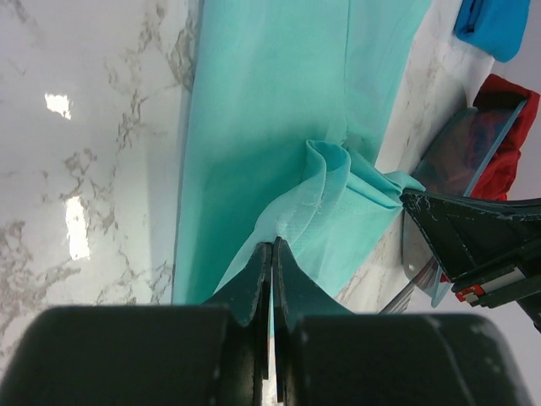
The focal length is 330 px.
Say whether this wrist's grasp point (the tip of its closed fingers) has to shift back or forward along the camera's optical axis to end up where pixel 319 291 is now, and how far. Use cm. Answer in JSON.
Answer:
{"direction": "back", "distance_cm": 6.0}

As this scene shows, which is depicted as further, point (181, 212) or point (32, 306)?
point (181, 212)

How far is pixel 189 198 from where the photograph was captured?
0.182 meters

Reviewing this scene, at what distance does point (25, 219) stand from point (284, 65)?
14.9cm

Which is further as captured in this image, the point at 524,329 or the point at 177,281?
the point at 524,329

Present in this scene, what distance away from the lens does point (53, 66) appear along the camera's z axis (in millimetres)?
116

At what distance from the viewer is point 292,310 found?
74mm

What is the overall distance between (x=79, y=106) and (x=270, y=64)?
0.101m

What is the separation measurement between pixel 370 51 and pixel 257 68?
0.107 meters

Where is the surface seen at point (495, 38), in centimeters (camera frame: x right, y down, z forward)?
(26.7, -20.1, 39.6)

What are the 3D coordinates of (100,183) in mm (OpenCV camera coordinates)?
(-77, -9, 145)

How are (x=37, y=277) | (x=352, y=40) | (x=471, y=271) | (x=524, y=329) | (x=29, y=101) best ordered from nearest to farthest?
(x=29, y=101) → (x=37, y=277) → (x=352, y=40) → (x=471, y=271) → (x=524, y=329)

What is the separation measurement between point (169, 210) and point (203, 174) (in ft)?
0.086

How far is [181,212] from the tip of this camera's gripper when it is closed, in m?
0.063

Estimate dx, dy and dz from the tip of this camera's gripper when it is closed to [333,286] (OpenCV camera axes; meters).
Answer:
(0.049, 0.047, 0.119)

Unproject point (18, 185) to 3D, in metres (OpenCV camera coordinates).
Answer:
(-0.096, -0.007, 0.122)

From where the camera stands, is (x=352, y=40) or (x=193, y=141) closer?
(x=193, y=141)

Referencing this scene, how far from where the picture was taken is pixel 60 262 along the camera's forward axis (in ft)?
0.477

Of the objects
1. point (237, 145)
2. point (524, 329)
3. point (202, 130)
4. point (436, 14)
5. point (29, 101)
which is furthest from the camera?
point (524, 329)

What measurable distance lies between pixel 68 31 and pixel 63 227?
77 millimetres

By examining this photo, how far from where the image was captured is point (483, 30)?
35.9 cm

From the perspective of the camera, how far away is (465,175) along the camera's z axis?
1.268 feet

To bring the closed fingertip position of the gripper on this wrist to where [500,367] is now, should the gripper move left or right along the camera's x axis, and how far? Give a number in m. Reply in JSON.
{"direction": "right", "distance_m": 0.023}

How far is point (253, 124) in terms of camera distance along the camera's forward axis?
193 mm

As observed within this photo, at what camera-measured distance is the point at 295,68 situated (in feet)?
0.654

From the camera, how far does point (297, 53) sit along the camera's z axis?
0.195 meters
